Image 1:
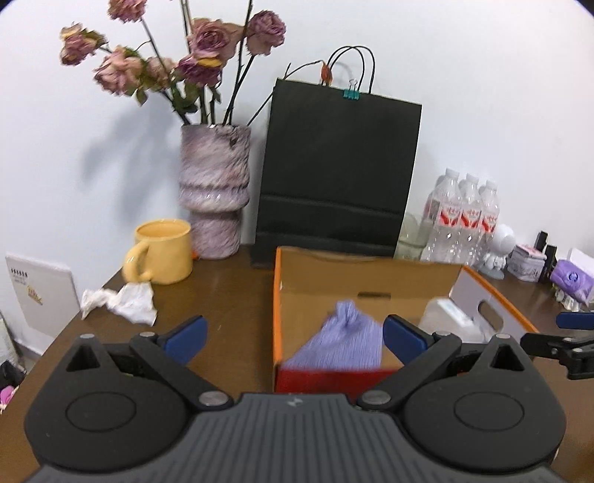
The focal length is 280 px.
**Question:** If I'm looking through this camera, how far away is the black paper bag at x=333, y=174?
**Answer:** 0.448 metres

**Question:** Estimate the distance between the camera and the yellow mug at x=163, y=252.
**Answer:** 0.381 metres

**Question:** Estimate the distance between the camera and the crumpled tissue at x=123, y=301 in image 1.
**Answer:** 0.317 metres

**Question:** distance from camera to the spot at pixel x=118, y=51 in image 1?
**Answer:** 0.244 metres

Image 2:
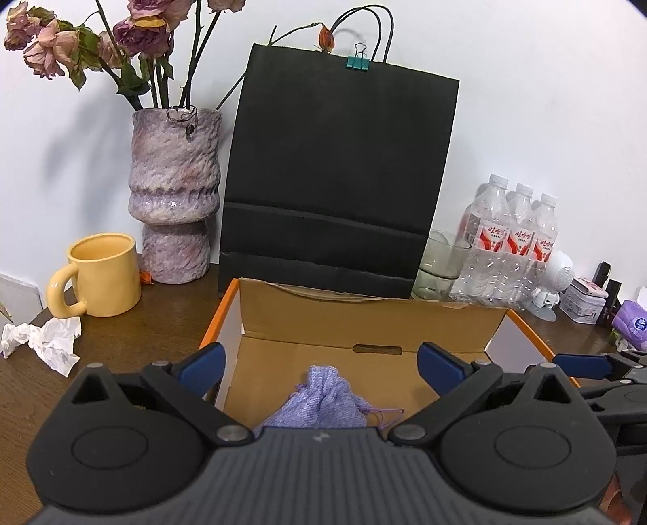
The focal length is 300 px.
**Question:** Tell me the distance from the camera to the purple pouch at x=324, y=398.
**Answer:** 0.225 metres

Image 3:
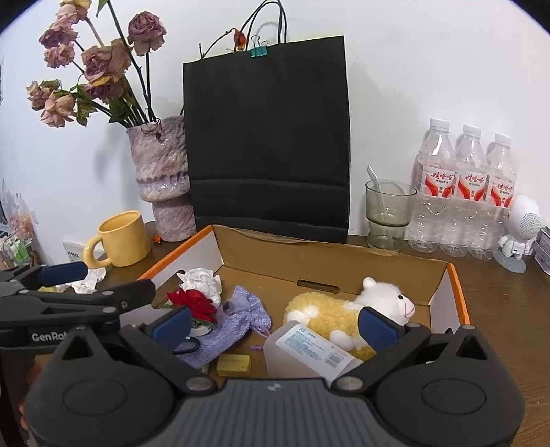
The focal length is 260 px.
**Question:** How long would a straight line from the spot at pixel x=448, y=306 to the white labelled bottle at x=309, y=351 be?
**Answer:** 0.163 metres

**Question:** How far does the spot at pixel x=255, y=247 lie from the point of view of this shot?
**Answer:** 0.353 metres

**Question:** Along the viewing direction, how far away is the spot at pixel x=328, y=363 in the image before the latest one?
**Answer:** 0.307 metres

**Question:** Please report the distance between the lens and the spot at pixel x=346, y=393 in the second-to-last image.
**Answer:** 0.227 metres

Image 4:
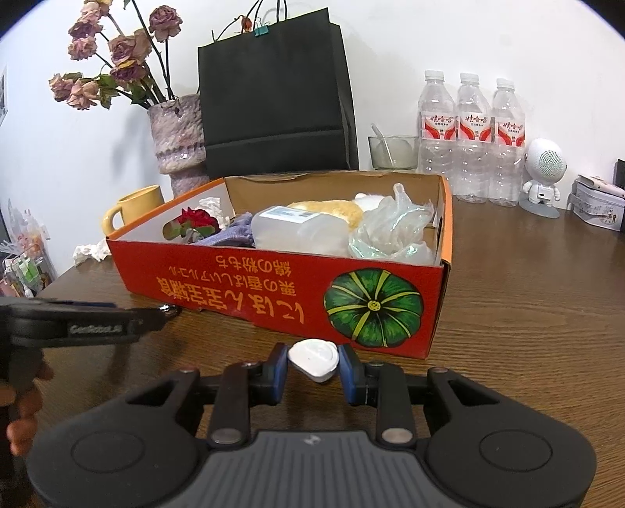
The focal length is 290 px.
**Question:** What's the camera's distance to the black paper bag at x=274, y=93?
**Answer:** 0.383 metres

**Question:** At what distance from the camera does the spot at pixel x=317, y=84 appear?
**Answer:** 0.352 metres

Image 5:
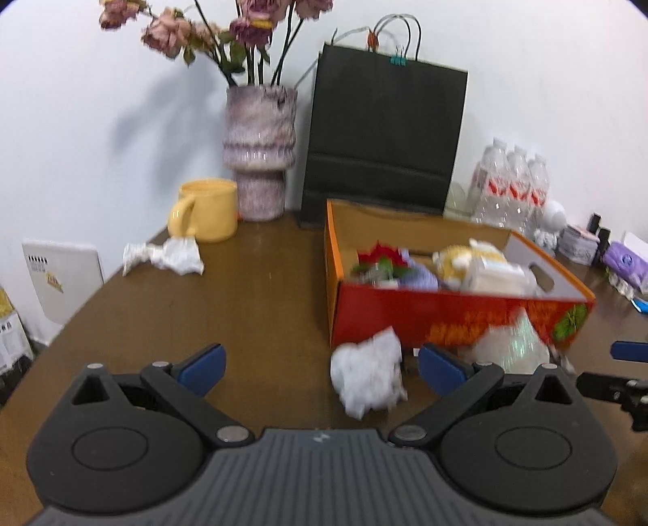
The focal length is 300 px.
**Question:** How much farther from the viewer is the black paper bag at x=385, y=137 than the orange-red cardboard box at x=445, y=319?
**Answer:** 0.213 metres

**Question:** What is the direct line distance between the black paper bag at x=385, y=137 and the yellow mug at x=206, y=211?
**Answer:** 0.310 metres

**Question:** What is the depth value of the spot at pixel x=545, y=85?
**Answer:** 0.467 metres

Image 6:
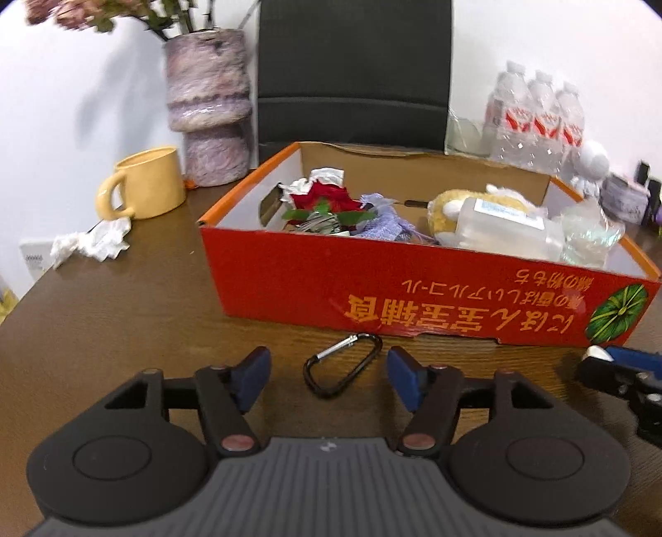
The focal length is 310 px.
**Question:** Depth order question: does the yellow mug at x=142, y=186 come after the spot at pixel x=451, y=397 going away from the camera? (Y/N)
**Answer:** Y

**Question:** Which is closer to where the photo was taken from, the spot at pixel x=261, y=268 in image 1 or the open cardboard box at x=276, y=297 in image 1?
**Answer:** the open cardboard box at x=276, y=297 in image 1

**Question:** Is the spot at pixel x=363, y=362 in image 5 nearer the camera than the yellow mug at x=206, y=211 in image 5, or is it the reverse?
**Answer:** the spot at pixel x=363, y=362 in image 5

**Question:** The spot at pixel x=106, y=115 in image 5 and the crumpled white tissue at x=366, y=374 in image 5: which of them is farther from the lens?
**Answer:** the spot at pixel x=106, y=115 in image 5

